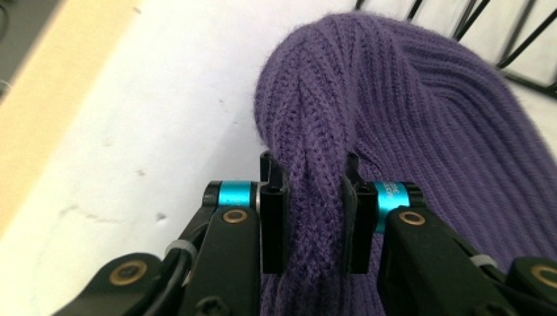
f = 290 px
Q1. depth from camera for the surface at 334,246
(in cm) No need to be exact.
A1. Estimated at 8 cm.

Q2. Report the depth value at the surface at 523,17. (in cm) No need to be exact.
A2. It's roughly 18 cm from the lens.

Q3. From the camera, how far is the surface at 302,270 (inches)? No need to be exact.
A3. Close to 3 in.

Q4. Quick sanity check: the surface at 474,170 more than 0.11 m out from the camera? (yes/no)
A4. Yes.

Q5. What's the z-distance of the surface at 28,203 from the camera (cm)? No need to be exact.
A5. That's 20 cm.

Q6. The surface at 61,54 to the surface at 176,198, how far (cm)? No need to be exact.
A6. Best guess: 16 cm.

